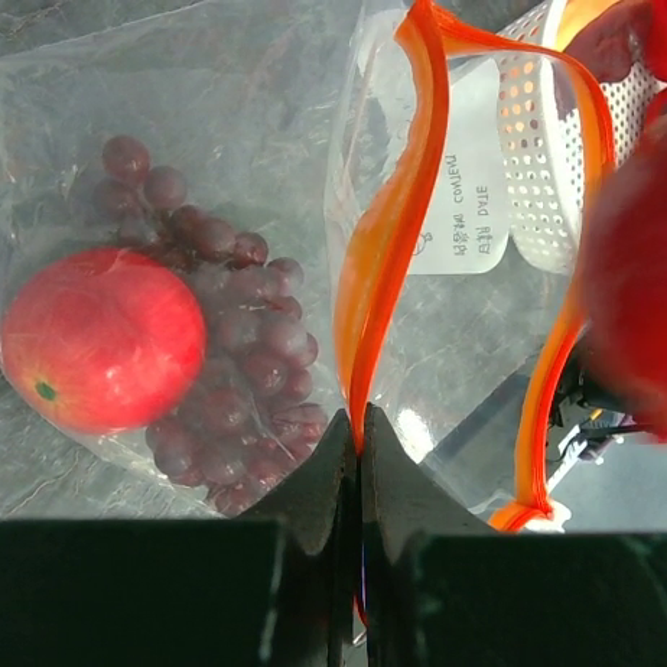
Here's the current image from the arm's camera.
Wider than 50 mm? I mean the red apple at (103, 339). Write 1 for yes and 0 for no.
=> 1
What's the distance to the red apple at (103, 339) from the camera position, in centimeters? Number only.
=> 22
